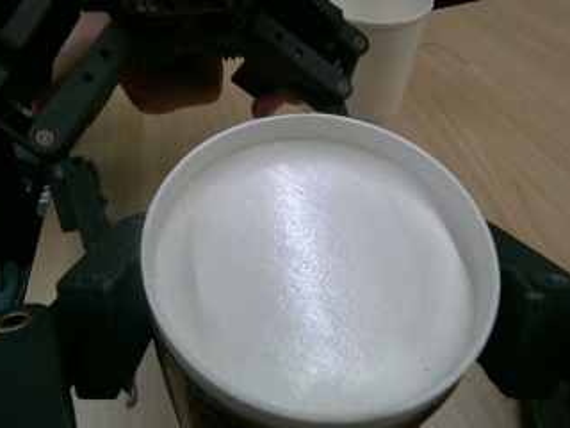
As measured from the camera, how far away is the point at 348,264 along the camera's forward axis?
3.14 inches

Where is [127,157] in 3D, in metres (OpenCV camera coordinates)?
(-0.140, -0.050, 0.337)

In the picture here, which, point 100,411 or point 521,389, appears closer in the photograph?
point 521,389

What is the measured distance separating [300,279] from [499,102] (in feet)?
1.123

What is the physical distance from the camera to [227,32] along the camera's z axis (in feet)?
0.463

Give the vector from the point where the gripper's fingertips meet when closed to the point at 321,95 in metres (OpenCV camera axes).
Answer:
(0.011, -0.055, 0.046)

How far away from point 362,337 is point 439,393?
15mm

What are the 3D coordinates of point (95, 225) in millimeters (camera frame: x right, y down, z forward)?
(-62, 4, 122)

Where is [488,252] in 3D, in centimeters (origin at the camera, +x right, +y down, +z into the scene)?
(4.0, 0.8, 7.8)

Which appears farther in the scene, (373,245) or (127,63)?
(127,63)

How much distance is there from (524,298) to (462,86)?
1.128 ft

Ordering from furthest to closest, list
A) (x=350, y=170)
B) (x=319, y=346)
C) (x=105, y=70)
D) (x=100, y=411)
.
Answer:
(x=100, y=411), (x=105, y=70), (x=350, y=170), (x=319, y=346)

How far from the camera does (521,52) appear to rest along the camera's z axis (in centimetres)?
39.4

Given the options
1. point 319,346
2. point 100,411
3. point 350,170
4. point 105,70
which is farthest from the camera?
point 100,411

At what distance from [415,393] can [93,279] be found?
0.058 meters

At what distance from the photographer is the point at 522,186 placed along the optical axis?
0.281 meters

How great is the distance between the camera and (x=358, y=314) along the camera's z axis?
0.243 ft

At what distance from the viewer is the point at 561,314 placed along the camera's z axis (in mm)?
71

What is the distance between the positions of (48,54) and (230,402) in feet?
0.385

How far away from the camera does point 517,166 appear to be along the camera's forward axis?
0.293m

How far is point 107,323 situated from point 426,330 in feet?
0.190

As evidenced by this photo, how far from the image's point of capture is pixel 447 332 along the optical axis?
73 mm

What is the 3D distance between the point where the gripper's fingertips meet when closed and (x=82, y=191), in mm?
70

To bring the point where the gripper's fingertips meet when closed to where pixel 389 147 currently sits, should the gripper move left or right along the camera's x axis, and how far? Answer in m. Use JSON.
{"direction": "right", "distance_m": 0.022}

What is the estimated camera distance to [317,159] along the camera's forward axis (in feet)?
0.306

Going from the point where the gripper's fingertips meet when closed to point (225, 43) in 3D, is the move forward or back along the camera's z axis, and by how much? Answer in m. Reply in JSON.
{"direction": "forward", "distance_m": 0.031}

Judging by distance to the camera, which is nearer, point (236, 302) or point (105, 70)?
point (236, 302)
